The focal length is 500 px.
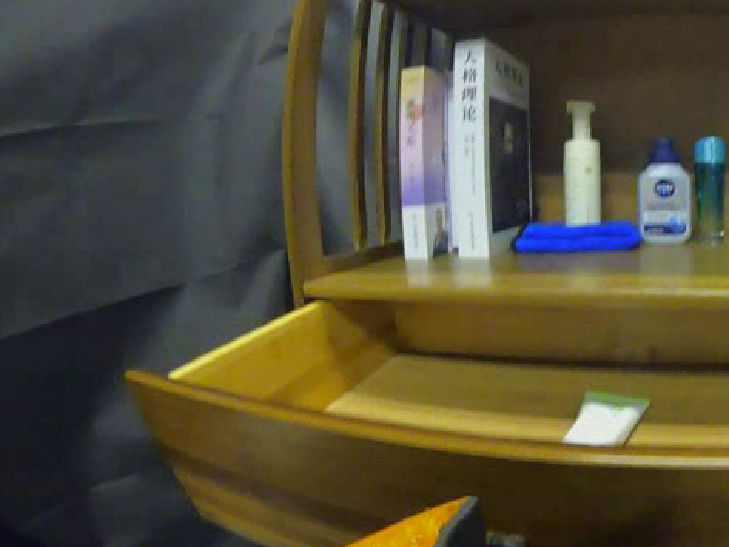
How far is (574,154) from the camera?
21.57 inches

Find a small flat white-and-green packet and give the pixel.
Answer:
(608, 419)

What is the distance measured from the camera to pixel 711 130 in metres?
0.527

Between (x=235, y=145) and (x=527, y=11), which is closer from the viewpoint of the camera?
(x=527, y=11)

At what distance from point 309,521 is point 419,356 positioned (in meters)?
0.349

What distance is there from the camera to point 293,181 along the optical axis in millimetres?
482

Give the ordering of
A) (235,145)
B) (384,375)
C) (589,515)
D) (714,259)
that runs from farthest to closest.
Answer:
(235,145) → (384,375) → (714,259) → (589,515)

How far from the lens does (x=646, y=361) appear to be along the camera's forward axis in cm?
42.6

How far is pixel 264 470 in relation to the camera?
9.47 inches

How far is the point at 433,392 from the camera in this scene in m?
0.473

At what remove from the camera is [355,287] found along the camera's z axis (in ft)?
1.515

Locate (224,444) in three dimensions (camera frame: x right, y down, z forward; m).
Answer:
(-0.086, 0.097, 0.256)

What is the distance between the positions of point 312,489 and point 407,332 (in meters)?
0.369

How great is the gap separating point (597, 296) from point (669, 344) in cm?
15.2

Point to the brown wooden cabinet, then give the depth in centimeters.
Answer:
(624, 117), 59.6 centimeters

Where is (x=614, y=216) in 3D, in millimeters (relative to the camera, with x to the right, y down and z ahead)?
(333, -94, 622)

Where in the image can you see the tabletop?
(700,275)

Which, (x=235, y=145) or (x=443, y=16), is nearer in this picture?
(x=443, y=16)

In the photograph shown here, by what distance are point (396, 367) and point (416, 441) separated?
37.6cm

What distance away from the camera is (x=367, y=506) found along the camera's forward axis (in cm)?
20.3
